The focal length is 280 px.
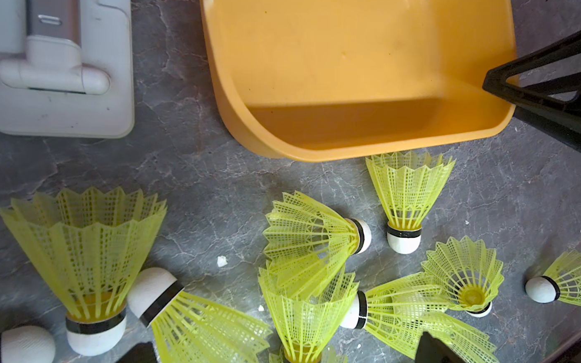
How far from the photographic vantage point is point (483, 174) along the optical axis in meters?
0.315

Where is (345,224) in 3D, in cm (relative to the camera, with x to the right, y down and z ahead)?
(3.8, 2.8, 19.1)

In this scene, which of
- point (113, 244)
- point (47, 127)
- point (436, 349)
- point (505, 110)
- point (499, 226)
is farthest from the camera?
point (499, 226)

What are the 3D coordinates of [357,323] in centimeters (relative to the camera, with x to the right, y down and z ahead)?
(4.9, 9.9, 20.3)

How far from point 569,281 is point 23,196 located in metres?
0.502

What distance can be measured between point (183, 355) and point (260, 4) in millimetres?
216

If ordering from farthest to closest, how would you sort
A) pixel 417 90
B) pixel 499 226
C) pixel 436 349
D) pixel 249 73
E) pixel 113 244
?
pixel 499 226 > pixel 417 90 > pixel 249 73 > pixel 113 244 > pixel 436 349

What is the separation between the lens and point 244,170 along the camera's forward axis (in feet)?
0.653

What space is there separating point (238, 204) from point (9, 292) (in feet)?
0.422

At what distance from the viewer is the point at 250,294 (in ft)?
0.641

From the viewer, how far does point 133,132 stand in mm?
171

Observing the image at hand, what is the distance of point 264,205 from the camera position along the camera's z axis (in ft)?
0.669

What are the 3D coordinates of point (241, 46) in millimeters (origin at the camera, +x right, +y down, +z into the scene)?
(-35, -88, 201)

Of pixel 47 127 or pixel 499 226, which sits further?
pixel 499 226

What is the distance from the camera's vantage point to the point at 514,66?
0.222 m

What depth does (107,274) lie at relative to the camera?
124 millimetres

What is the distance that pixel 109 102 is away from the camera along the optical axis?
155 mm

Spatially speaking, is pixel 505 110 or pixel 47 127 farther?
pixel 505 110

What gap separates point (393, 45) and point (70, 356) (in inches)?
12.55

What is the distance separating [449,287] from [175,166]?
0.839 ft

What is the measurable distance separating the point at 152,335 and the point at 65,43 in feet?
0.515

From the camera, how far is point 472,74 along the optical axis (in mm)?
257

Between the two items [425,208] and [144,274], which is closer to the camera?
[144,274]
